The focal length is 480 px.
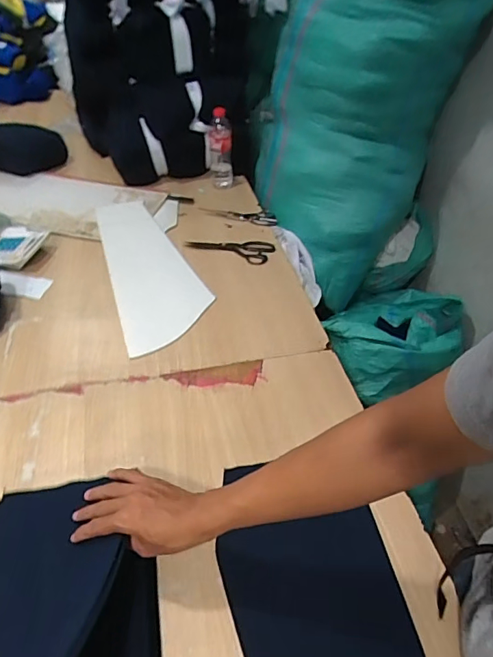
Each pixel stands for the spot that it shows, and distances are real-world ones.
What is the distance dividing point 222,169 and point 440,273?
0.710 m

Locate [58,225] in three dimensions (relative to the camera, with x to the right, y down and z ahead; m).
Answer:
(-0.485, -0.266, 1.229)

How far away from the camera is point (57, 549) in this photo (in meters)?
0.599

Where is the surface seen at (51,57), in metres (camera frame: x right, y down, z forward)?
(-0.764, -1.062, 1.866)

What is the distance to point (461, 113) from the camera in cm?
121.6

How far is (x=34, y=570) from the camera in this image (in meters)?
0.586

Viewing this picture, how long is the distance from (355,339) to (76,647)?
33.88 inches

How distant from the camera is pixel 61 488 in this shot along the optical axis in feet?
2.181

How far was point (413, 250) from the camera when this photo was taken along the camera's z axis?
1.435m

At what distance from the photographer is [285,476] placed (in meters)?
0.496

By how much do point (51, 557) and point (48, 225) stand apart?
2.894ft

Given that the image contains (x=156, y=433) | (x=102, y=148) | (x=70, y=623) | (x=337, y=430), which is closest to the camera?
(x=337, y=430)

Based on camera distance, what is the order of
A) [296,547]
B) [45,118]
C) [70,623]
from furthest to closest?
[45,118] → [296,547] → [70,623]

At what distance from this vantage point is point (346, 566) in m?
0.611

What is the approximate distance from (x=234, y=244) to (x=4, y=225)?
595mm

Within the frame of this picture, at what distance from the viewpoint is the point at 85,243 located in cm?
118.0

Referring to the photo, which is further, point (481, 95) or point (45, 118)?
point (45, 118)

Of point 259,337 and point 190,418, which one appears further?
point 259,337

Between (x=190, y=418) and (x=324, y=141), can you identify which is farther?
(x=324, y=141)

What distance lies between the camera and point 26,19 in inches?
82.65

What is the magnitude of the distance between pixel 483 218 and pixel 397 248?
0.803 feet

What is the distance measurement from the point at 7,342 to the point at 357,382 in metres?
0.811

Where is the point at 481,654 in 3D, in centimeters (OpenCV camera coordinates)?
(21.5, 29.8, 43.5)
